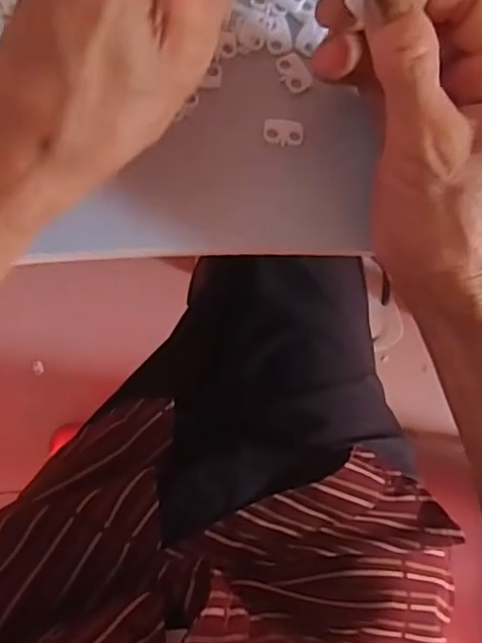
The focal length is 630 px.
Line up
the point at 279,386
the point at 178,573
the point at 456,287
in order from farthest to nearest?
1. the point at 279,386
2. the point at 178,573
3. the point at 456,287

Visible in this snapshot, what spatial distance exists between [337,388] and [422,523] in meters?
0.096

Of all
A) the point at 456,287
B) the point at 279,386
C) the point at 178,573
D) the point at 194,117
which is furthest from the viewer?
the point at 279,386

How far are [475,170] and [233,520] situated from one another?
0.257 metres

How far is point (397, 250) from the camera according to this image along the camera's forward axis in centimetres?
24.4

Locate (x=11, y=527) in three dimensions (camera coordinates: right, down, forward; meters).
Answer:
(-0.129, 0.115, 0.363)

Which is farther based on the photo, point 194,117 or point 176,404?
point 176,404

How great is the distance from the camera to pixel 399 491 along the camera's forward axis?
0.403 m

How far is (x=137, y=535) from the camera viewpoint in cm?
36.4

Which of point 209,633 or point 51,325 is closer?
point 209,633

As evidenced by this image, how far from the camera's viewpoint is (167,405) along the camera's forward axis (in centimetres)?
42.9

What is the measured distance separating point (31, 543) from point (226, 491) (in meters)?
0.113

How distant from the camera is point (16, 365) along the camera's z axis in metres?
0.945

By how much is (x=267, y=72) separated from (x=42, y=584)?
11.33 inches

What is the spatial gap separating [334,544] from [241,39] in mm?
289

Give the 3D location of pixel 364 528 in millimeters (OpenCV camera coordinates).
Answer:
(74, 124, 389)

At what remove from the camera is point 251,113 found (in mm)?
281

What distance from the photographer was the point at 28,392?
3.159 feet

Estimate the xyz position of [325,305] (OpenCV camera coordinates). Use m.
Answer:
(0.057, -0.011, 0.429)

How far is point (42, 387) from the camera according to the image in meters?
0.969

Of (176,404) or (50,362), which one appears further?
(50,362)

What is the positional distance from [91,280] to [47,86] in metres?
0.787

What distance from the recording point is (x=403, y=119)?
21.3 centimetres
